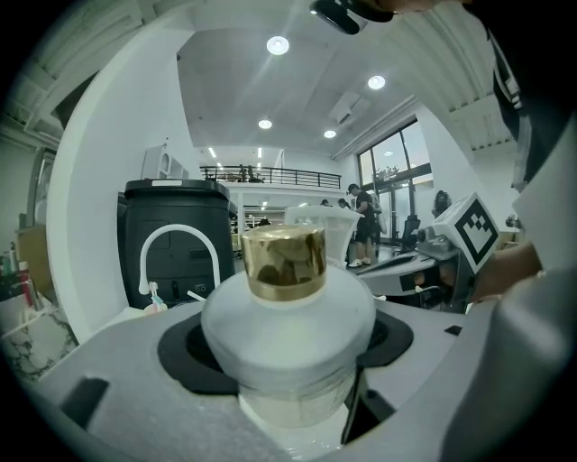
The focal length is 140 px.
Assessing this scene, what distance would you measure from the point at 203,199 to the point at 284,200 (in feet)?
18.973

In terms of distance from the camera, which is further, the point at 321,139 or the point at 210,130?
the point at 321,139

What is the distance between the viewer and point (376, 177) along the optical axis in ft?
16.658

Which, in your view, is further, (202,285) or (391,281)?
(202,285)

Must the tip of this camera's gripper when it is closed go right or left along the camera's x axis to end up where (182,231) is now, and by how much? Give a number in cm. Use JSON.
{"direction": "left", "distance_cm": 46.8}

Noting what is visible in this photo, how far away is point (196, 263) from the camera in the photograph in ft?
1.733

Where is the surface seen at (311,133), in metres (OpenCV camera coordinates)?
(0.982, -4.105, 5.153)

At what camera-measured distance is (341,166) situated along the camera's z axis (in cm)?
648.9

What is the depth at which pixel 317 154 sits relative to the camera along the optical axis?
6.291 meters

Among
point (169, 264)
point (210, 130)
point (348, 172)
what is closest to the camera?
point (169, 264)

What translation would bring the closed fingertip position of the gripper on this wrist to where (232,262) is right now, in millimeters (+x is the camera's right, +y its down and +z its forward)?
(-314, 128, 580)

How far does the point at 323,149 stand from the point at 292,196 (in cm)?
286.5

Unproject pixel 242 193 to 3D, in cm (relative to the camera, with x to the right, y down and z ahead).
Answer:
(-201.2, -150.6, 556.8)

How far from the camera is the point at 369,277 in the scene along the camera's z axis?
149 mm

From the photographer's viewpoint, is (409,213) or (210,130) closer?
(409,213)

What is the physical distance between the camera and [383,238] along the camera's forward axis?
4.694m

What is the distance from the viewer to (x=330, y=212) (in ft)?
1.874

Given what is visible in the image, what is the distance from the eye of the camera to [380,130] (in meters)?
4.087

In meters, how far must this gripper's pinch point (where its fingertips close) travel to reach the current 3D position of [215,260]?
0.302

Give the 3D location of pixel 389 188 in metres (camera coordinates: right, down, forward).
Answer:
(3.971, -1.603, 4.554)

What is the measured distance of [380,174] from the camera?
488.7 cm

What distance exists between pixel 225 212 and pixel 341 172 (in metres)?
7.191

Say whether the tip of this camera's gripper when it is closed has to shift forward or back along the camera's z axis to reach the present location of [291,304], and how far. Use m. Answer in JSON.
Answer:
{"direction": "back", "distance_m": 0.042}

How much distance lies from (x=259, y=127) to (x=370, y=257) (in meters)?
5.889

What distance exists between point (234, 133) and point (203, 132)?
1342 millimetres

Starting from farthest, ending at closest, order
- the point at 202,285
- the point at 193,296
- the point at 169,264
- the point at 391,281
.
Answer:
the point at 202,285, the point at 169,264, the point at 193,296, the point at 391,281

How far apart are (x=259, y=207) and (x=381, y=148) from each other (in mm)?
6030
